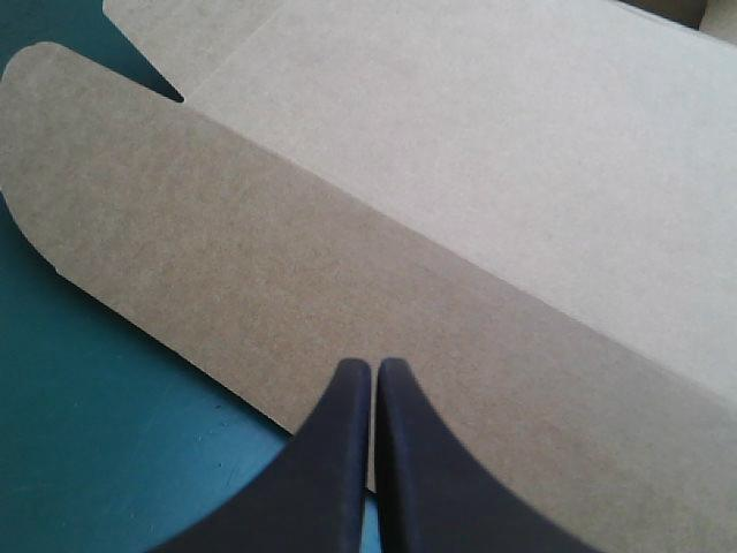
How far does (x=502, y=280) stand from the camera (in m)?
0.240

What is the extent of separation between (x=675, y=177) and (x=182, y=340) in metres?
0.231

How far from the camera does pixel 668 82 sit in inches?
11.18

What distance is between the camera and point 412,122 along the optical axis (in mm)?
282

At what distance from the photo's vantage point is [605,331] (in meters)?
0.230

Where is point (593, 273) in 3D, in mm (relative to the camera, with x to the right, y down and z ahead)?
(96, 10, 242)

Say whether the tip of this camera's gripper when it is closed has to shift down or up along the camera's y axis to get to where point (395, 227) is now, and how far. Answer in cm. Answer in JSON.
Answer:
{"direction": "up", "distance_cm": 4.2}

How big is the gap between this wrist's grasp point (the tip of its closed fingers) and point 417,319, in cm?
11.2

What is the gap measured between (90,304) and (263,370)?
9.2 cm

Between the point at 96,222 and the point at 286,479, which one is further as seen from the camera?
the point at 96,222

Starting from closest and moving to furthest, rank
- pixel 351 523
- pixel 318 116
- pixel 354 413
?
pixel 351 523, pixel 354 413, pixel 318 116

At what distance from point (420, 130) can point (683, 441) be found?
0.562 ft

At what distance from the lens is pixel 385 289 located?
0.239 metres

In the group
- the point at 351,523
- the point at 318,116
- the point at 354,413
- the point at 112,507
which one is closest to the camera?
the point at 351,523

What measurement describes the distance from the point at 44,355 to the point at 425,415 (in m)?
0.221

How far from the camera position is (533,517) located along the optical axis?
6.7 centimetres

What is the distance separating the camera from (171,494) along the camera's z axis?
0.723ft

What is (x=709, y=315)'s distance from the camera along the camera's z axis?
232 mm

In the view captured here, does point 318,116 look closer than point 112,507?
No

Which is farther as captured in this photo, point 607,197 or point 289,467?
point 607,197

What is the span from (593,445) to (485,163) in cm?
13.1

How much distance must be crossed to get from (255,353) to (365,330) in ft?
0.152

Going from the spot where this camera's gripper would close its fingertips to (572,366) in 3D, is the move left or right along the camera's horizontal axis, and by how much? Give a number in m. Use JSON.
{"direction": "right", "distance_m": 0.079}

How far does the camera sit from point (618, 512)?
0.198m

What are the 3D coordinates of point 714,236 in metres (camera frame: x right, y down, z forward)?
(0.150, -0.006, 0.248)

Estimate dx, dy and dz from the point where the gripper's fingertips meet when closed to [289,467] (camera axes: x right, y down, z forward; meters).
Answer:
(-0.012, -0.002, -0.044)

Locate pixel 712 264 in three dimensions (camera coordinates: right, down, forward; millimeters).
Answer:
(146, 6, 243)
